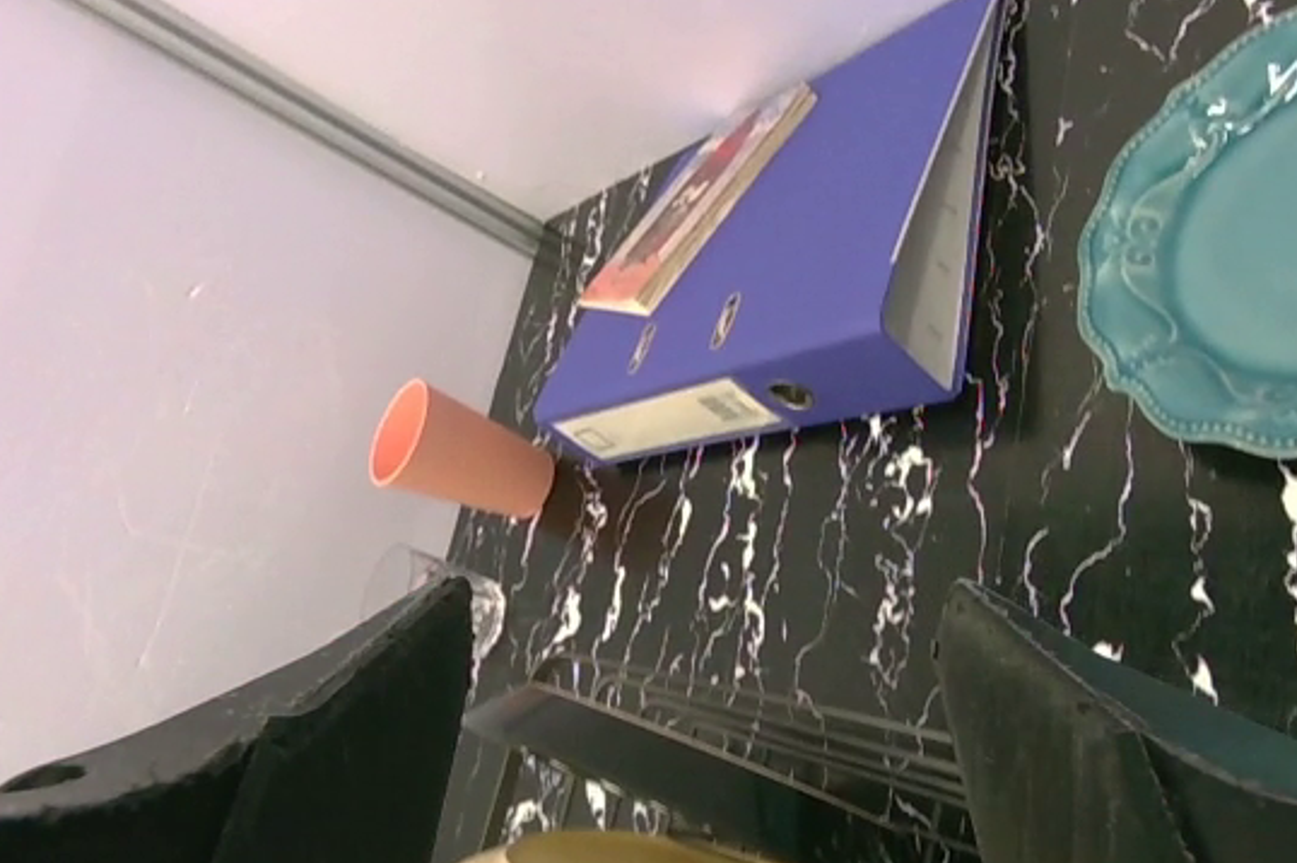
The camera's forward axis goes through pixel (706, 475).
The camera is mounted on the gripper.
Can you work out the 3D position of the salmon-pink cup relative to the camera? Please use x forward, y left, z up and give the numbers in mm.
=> (704, 200, 21)
